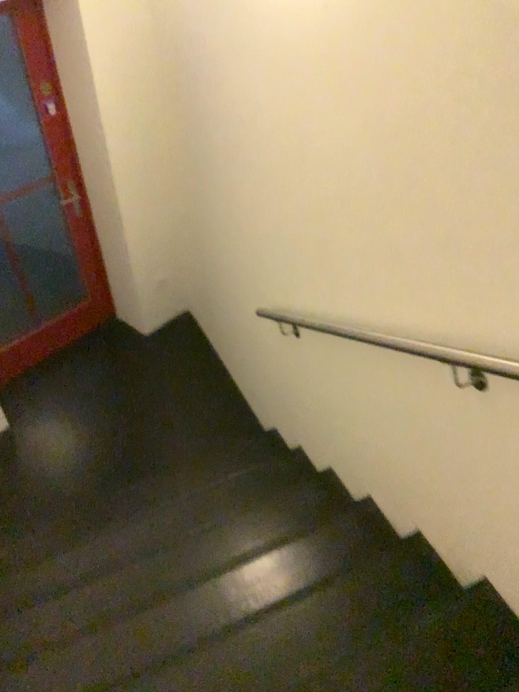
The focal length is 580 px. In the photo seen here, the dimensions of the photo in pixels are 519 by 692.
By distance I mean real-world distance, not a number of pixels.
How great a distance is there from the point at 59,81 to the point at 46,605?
2.48 metres

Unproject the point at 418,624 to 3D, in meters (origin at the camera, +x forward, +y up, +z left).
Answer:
(1.70, -0.84, -0.47)

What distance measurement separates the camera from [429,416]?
1722mm

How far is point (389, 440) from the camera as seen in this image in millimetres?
2006

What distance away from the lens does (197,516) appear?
2586 mm

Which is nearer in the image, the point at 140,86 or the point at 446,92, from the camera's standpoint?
the point at 446,92

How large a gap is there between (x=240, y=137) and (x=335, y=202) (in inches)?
29.5

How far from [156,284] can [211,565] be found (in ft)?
6.70

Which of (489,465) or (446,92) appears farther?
(489,465)

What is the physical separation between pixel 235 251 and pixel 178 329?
4.24ft

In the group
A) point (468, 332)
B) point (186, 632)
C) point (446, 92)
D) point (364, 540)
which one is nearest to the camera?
point (446, 92)

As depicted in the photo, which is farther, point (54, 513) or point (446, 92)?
point (54, 513)

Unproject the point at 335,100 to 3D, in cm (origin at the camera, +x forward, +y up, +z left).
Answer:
(165, 68, -22)

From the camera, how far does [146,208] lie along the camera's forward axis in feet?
11.2

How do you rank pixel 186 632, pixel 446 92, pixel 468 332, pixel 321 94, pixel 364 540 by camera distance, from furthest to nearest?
pixel 364 540 → pixel 186 632 → pixel 321 94 → pixel 468 332 → pixel 446 92

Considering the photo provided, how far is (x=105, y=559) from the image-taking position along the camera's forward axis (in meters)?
2.40

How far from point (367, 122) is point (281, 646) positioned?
1.52 metres

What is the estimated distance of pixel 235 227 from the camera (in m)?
2.77

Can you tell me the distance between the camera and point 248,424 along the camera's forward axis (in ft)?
11.1

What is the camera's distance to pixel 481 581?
171 cm

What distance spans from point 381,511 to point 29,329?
2.58 metres

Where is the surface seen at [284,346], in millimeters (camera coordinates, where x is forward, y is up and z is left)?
(2660, -34, -117)

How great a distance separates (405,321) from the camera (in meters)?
1.68
